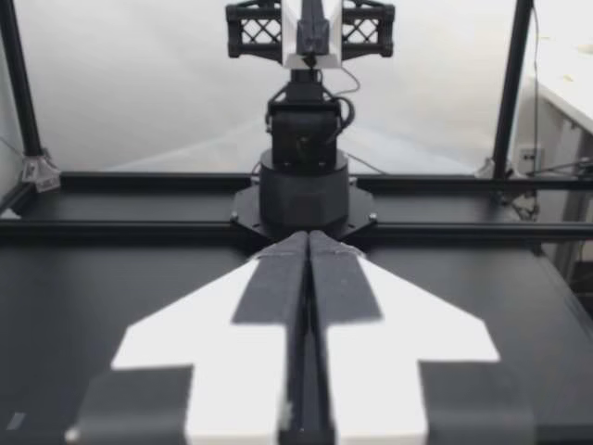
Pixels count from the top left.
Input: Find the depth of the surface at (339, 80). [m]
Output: Roughly 0.965 metres.
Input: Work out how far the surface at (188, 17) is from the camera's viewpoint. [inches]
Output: Roughly 35.8 inches.
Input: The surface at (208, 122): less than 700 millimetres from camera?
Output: No.
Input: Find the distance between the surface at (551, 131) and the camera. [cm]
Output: Roughly 117.3 centimetres.
